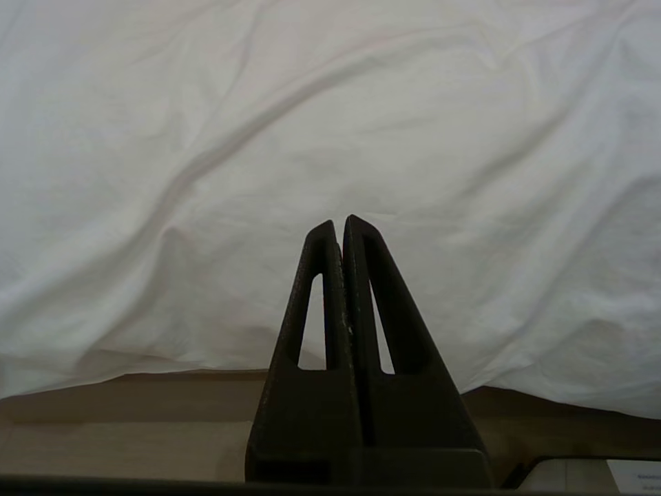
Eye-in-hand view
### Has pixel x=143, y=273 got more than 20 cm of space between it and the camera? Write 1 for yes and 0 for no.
1

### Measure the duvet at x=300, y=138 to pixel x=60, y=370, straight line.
25.7 cm.

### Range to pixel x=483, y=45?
32.9 cm.

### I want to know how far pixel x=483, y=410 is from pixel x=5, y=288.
69.8 cm.

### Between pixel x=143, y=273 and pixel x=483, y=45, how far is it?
28.8 cm.

